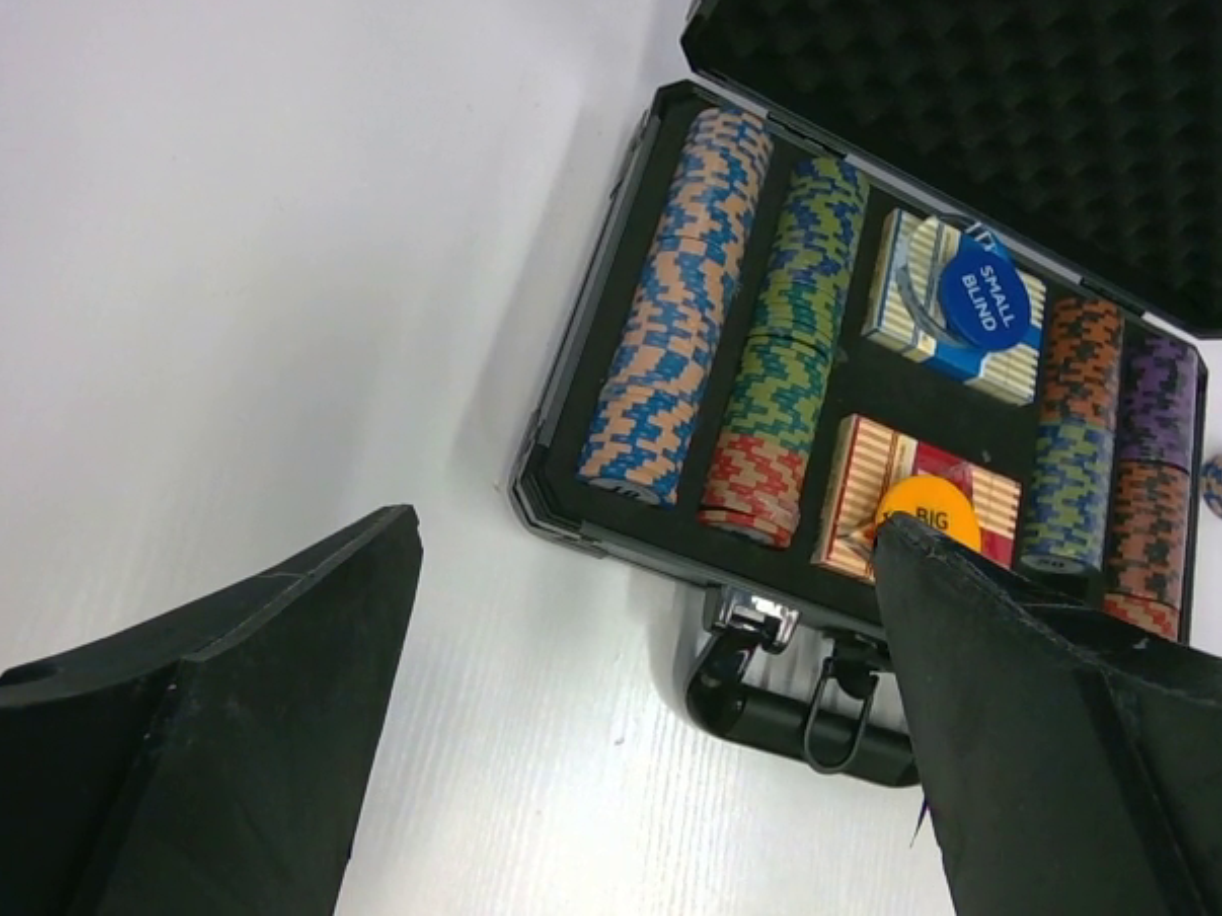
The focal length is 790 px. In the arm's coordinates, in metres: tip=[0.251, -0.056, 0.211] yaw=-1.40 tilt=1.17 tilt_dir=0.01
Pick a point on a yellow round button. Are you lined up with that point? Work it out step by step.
Yellow round button: at (931, 499)
Going straight down, the gripper lands at: (481, 594)
Error right in the image ≈ 0.167 m
Error up in the image ≈ 0.037 m
Image right, in the arm's axes = (cos(yaw), sin(yaw)) = (cos(-1.40), sin(-1.40)) = (0.170, -0.985)
Image up, in the arm's axes = (-sin(yaw), cos(yaw)) = (0.985, 0.170)
Move = error right × image right + error up × image up = 0.167 × (0.170, -0.985) + 0.037 × (0.985, 0.170) = (0.065, -0.158) m
New position = tip + move = (0.251, -0.056) + (0.065, -0.158) = (0.316, -0.214) m
Length of the move = √(0.065² + (-0.158)²) = 0.171 m
Lined up (within 0.02 m)? 0.171 ≥ 0.02, so no
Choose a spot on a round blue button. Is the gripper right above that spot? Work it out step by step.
Round blue button: at (983, 298)
Going straight down, the gripper lands at: (481, 594)
Error right in the image ≈ 0.204 m
Error up in the image ≈ 0.129 m
Image right, in the arm's axes = (cos(yaw), sin(yaw)) = (cos(-1.40), sin(-1.40)) = (0.170, -0.985)
Image up, in the arm's axes = (-sin(yaw), cos(yaw)) = (0.985, 0.170)
Move = error right × image right + error up × image up = 0.204 × (0.170, -0.985) + 0.129 × (0.985, 0.170) = (0.162, -0.179) m
New position = tip + move = (0.251, -0.056) + (0.162, -0.179) = (0.413, -0.235) m
Length of the move = √(0.162² + (-0.179)²) = 0.241 m
Lined up (within 0.02 m)? 0.241 ≥ 0.02, so no
